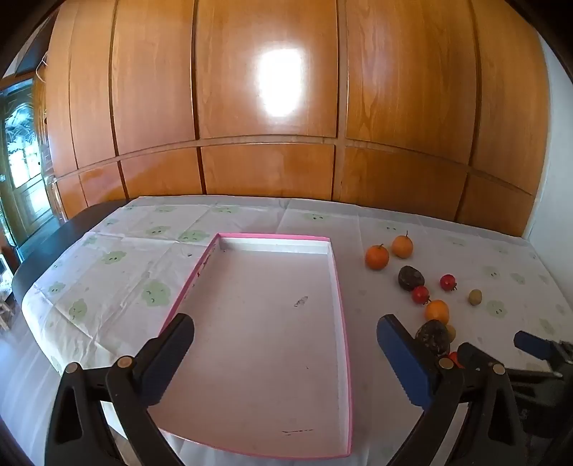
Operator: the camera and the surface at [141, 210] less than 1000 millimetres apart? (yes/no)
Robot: Yes.
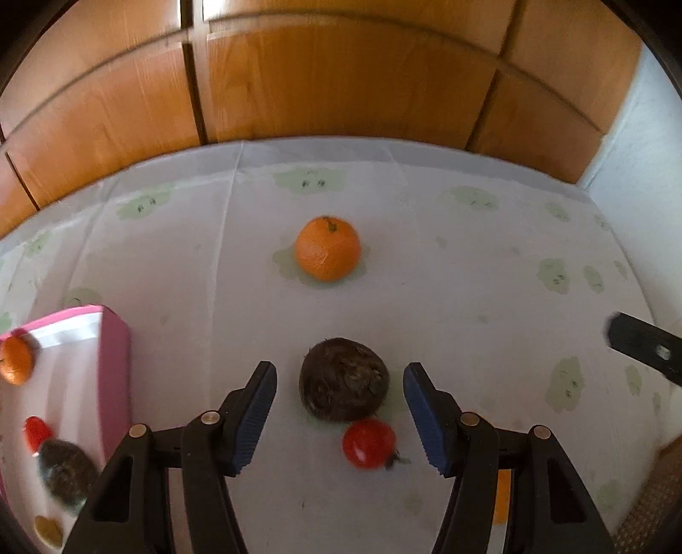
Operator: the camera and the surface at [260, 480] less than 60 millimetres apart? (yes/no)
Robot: No.
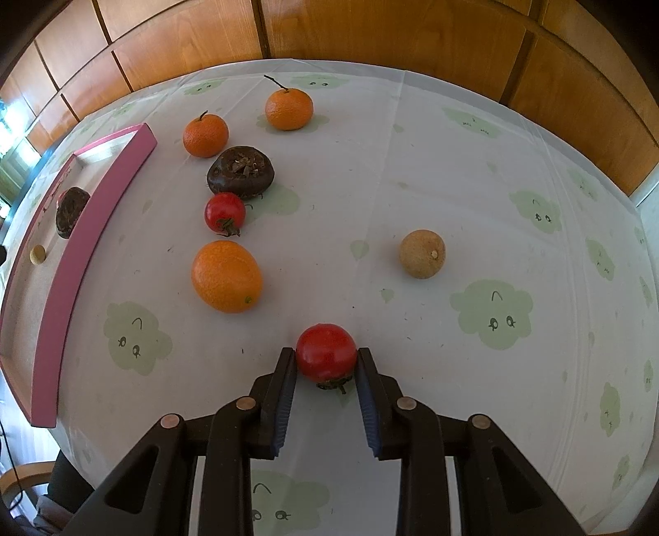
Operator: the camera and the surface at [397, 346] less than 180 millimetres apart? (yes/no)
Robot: Yes.
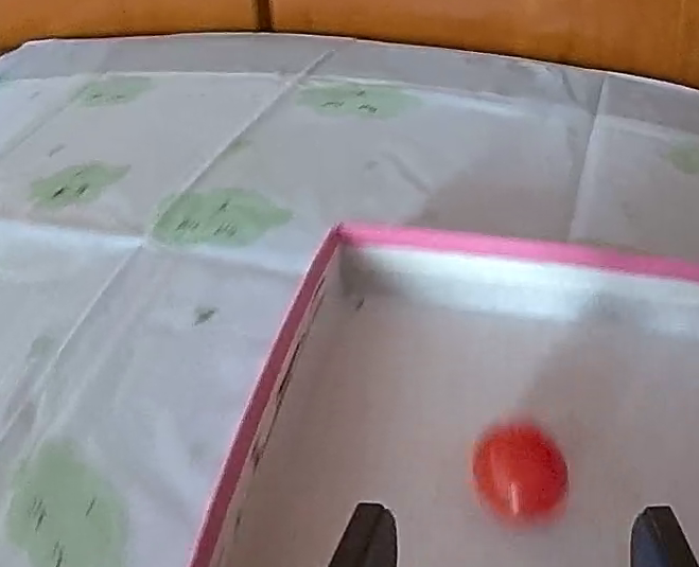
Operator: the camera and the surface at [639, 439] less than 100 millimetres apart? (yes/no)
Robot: No.
